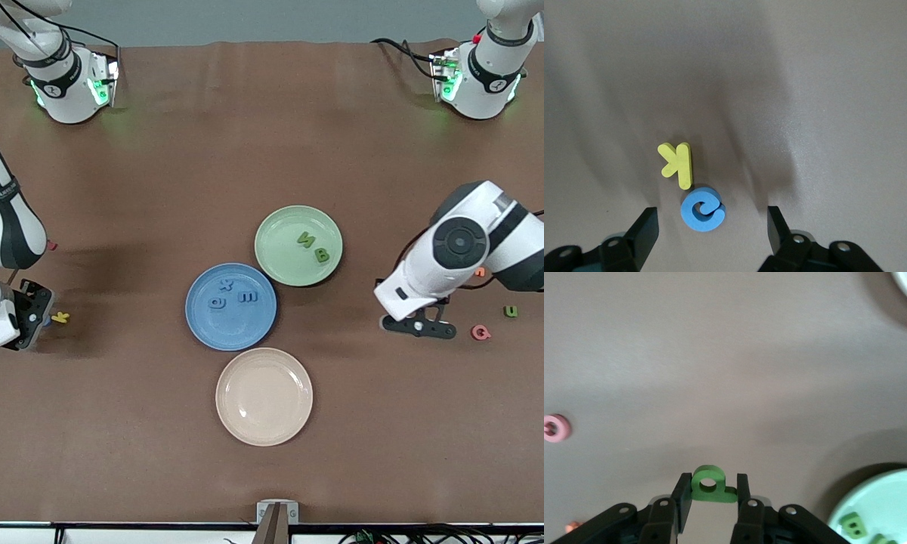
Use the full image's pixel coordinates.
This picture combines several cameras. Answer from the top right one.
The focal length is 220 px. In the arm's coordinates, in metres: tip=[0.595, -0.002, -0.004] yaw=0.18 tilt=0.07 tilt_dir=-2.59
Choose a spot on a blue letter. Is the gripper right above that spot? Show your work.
Blue letter: pixel (703, 209)
Where the gripper would land: (712, 216)
Gap right in the picture ≈ -0.006 m
Gap up in the picture ≈ 0.007 m
Picture right, in the arm's axes = (cos(yaw), sin(yaw)) = (cos(0.18), sin(0.18)) = (0.984, 0.179)
Picture up, in the arm's axes = (-sin(yaw), cos(yaw)) = (-0.179, 0.984)
Move = gap right × picture right + gap up × picture up = -0.006 × (0.984, 0.179) + 0.007 × (-0.179, 0.984) = (-0.007, 0.006) m
Target = tip + move = (0.595, -0.002) + (-0.007, 0.006) = (0.588, 0.004) m
Distance to move = √((-0.007)² + 0.006²) = 0.009 m
Lined up (within 0.02 m)? 0.009 < 0.02, so yes
